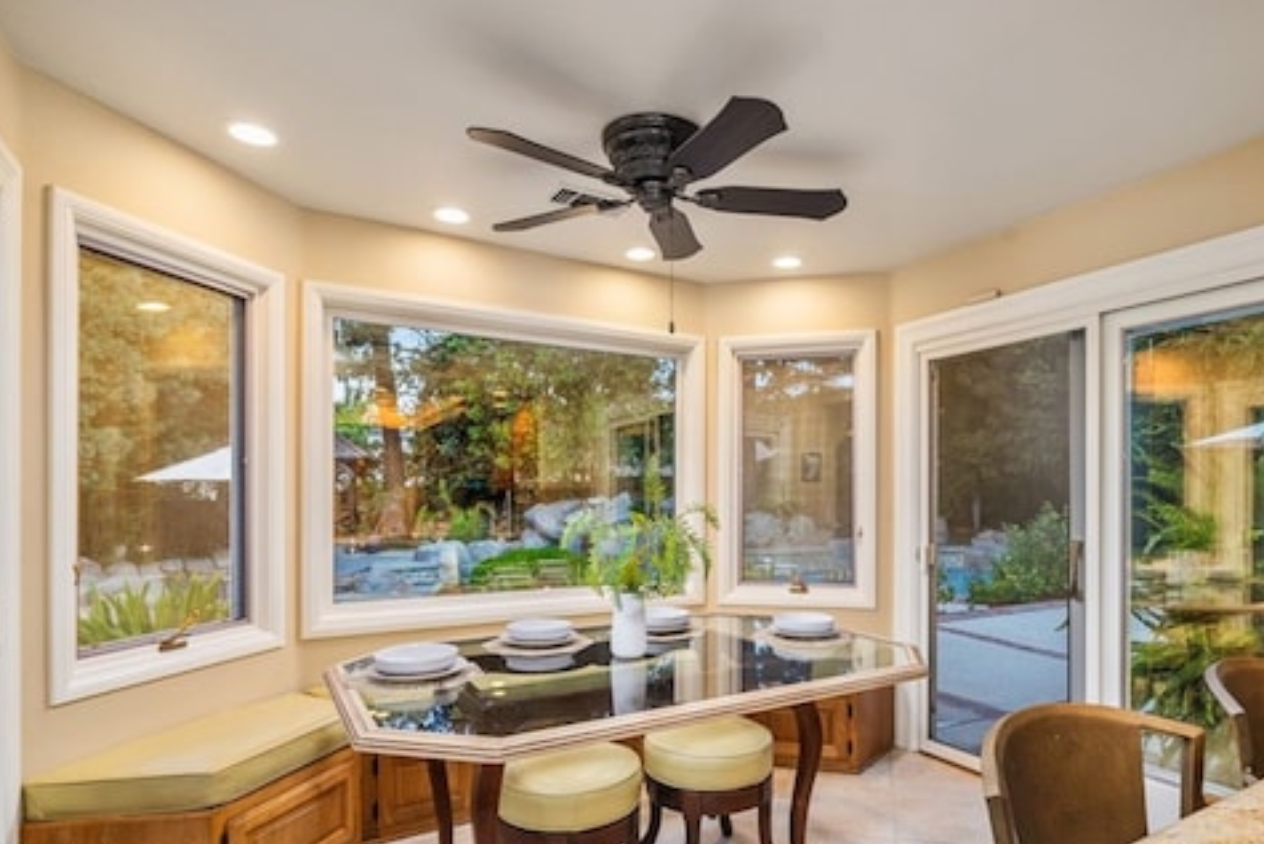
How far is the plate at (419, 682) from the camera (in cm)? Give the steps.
Endpoints: (364, 677), (476, 671)
True span ≈ 34.9 cm
Apparent span = √((476 − 364)² + (677 − 671)²) = 112 px
Focal length ≈ 740 px
Depth = focal length × true span / apparent span = 740 × 34.9 / 112 = 230.6 cm
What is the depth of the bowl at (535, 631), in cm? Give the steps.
Endpoints: (503, 632), (576, 632)
True span ≈ 27.0 cm
Apparent span = 576 − 503 = 73 px
Depth = focal length × true span / apparent span = 740 × 27.0 / 73 = 273.7 cm
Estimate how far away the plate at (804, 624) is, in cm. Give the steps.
Endpoints: (770, 626), (838, 626)
True span ≈ 26.5 cm
Apparent span = 838 − 770 = 68 px
Depth = focal length × true span / apparent span = 740 × 26.5 / 68 = 288.4 cm
